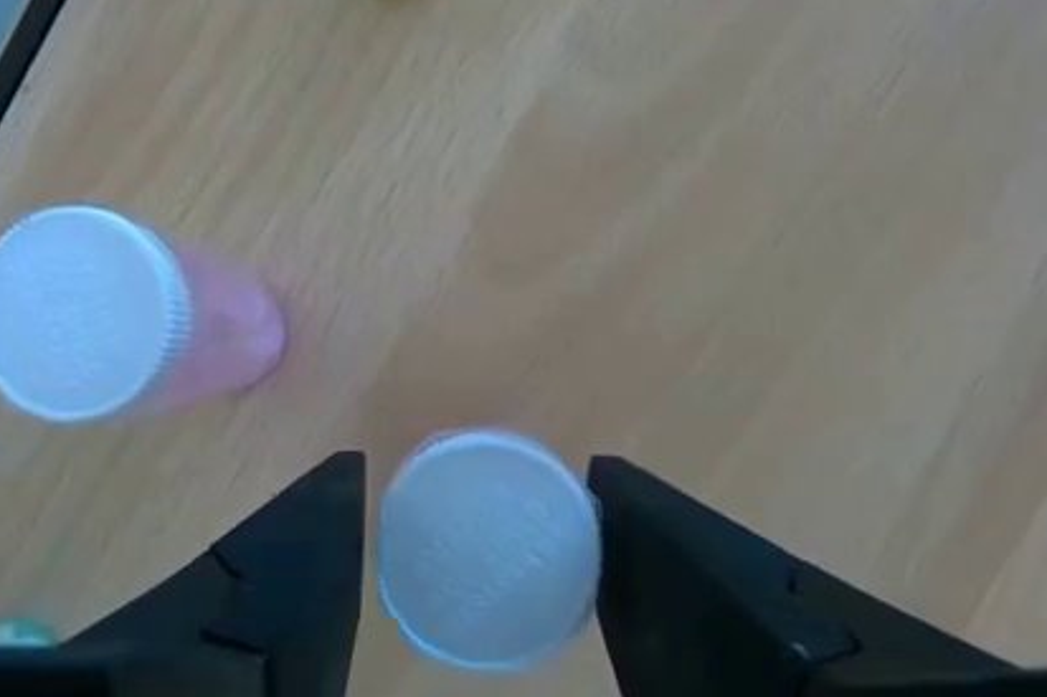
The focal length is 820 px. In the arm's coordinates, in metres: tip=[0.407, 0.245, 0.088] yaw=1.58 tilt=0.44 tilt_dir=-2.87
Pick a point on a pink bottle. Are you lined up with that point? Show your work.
Pink bottle: pixel (490, 551)
Where the gripper would land: (481, 494)
Error right in the picture ≈ 0.002 m
Error up in the picture ≈ -0.005 m
Picture right, in the arm's axes = (cos(yaw), sin(yaw)) = (cos(1.58), sin(1.58)) = (-0.009, 1.000)
Picture up, in the arm's axes = (-sin(yaw), cos(yaw)) = (-1.000, -0.009)
Move = error right · picture right + error up · picture up = 0.002 · (-0.009, 1.000) + (-0.005) · (-1.000, -0.009) = (0.005, 0.002) m
New position = tip + move = (0.407, 0.245) + (0.005, 0.002) = (0.412, 0.247) m
Length of the move = √(0.005² + 0.002²) = 0.005 m
Lined up (within 0.02 m)? 0.005 < 0.02, so yes
